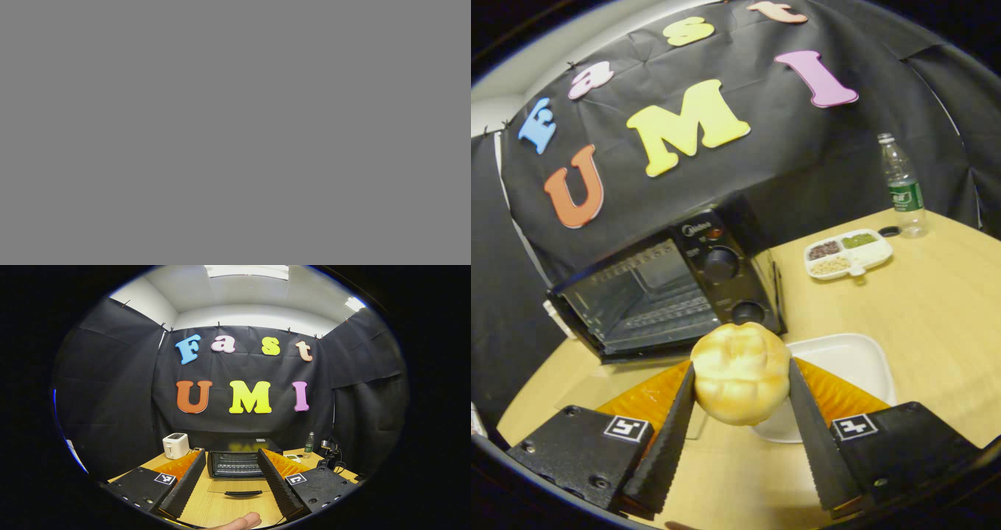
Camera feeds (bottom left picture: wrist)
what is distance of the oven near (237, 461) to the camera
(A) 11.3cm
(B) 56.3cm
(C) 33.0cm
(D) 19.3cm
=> B
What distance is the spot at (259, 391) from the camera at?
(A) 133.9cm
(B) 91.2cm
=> B
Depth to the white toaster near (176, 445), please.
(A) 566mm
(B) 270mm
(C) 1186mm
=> A
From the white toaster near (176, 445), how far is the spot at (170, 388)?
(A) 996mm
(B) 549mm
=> B
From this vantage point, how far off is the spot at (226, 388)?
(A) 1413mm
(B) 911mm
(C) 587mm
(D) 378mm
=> B
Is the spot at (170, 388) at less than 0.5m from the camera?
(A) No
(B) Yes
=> A
